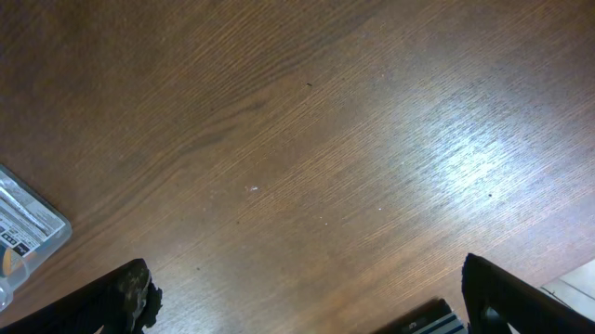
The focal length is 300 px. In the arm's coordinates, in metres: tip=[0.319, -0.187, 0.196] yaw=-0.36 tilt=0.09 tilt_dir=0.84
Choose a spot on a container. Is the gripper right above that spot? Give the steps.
Container: at (35, 231)
Where the gripper would land: (288, 130)
Error right in the image ≈ -0.236 m
Error up in the image ≈ -0.088 m
Image right, in the arm's axes = (cos(yaw), sin(yaw)) = (cos(-0.36), sin(-0.36)) = (0.936, -0.352)
Image up, in the arm's axes = (-sin(yaw), cos(yaw)) = (0.352, 0.936)
Move = error right × image right + error up × image up = -0.236 × (0.936, -0.352) + (-0.088) × (0.352, 0.936) = (-0.252, 0.001) m
Target = tip + move = (0.319, -0.187) + (-0.252, 0.001) = (0.067, -0.186) m
Distance to move = √((-0.252)² + 0.001²) = 0.252 m
Lined up (within 0.02 m)? 0.252 ≥ 0.02, so no
